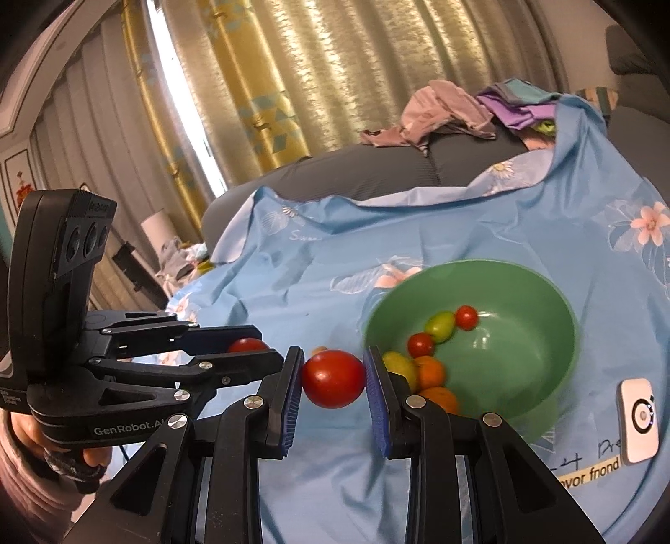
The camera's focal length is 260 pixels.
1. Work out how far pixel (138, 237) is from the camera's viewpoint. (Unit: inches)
50.4 in
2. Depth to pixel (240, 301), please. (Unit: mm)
466 mm
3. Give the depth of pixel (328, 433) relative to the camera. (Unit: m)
0.212 m
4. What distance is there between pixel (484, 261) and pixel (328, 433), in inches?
9.6 in
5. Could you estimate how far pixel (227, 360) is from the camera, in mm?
121 mm
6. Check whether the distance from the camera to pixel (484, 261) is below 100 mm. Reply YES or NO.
NO
